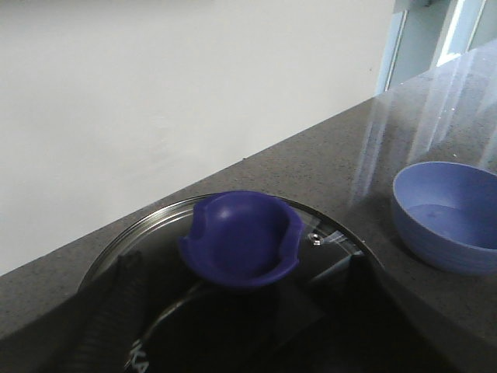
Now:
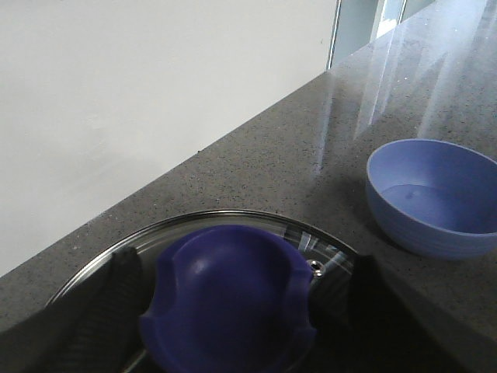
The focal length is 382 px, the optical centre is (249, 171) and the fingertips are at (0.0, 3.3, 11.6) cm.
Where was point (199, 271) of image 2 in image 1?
[224, 218]
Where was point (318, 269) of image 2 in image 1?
[318, 240]
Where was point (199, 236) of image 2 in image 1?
[226, 196]
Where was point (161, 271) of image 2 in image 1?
[196, 214]
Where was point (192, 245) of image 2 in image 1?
[221, 201]
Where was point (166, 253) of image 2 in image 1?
[201, 203]
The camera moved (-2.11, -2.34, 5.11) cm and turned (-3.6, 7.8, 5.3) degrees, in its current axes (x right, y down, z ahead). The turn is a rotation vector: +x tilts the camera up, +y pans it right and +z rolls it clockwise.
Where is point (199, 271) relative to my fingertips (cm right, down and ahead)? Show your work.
Same point in image 1: (224, 218)
Lens distortion: small
With the camera's turn undone = (224, 218) rotated by (3.6, -7.8, -5.3) degrees = (175, 199)
Parallax in y = 199 - 271 = -72 px
Pixels from centre = 199 - 171 = 28 px
Depth = (focal length * move down - pixels from centre * move ahead) / parallax = (382 * (-2.34) - 28 * 5.11) / (-72) = (-893.88 - 143.08) / (-72) = -1036.96 / (-72) = 14.4 cm
Right of the camera = (x - centre x) * depth / focal length = (199 - 249) * 14.4 / 382 = -1.9 cm
Down from the camera = (y - centre y) * depth / focal length = (271 - 171) * 14.4 / 382 = 3.8 cm
From the fingertips = (right, down, depth) - fingertips = (-1.9, 3.8, 14.4) - (0.0, 3.3, 11.6) = (-1.9, 0.5, 2.8) cm
Is that point where the fingertips would close? no
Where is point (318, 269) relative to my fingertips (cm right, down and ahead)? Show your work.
Same point in image 1: (318, 240)
Lens distortion: small
With the camera's turn undone = (318, 240) rotated by (3.6, -7.8, -5.3) degrees = (270, 210)
Parallax in y = 210 - 269 = -59 px
Pixels from centre = 210 - 171 = 39 px
Depth = (focal length * move down - pixels from centre * move ahead) / parallax = (382 * (-2.34) - 39 * 5.11) / (-59) = (-893.88 - 199.29) / (-59) = -1093.17 / (-59) = 18.5 cm
Right of the camera = (x - centre x) * depth / focal length = (318 - 249) * 18.5 / 382 = 3.3 cm
Down from the camera = (y - centre y) * depth / focal length = (269 - 171) * 18.5 / 382 = 4.7 cm
From the fingertips = (right, down, depth) - fingertips = (3.3, 4.7, 18.5) - (0.0, 3.3, 11.6) = (3.3, 1.4, 6.9) cm
Is that point where the fingertips would close? no
